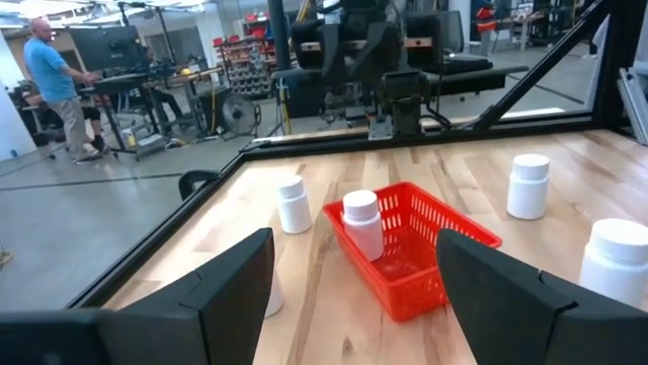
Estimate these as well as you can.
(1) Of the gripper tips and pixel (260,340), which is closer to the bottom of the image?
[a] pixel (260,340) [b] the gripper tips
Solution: a
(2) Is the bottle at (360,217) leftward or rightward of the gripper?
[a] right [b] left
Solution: a
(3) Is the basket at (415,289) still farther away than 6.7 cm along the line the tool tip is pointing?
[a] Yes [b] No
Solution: a
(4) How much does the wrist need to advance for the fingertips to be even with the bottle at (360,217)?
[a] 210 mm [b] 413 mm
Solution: a
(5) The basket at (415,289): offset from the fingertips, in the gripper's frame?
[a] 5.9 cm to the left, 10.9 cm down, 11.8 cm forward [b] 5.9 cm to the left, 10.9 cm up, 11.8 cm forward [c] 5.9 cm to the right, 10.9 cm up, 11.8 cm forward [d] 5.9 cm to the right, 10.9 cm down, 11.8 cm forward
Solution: d
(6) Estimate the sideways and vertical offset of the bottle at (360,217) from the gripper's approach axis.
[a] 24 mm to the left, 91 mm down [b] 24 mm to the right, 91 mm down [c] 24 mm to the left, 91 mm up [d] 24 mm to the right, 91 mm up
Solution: b
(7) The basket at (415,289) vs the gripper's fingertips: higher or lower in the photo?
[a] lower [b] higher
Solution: a
